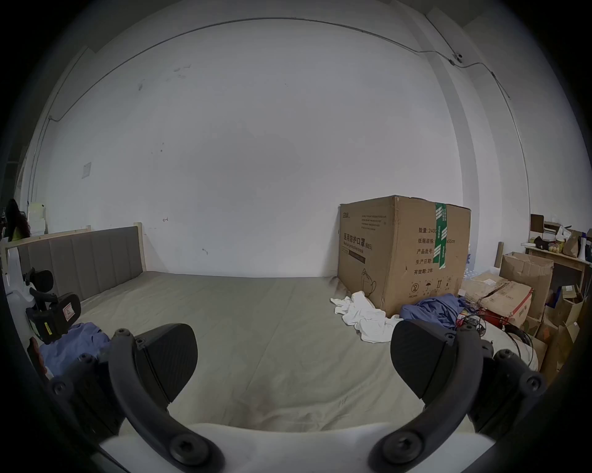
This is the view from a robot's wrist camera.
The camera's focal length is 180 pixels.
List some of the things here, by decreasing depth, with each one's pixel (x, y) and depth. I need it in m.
- large brown cardboard box: [399, 251], 0.565 m
- white cloth: [372, 323], 0.537 m

